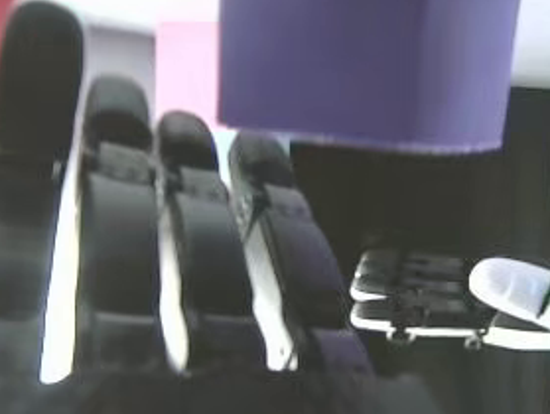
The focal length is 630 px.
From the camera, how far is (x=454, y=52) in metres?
0.124

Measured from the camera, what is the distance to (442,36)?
0.391 feet

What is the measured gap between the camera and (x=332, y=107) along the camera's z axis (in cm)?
12.5

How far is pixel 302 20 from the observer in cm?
12.8

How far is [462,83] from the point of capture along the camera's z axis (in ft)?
0.420

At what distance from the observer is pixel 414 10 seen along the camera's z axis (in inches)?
4.55
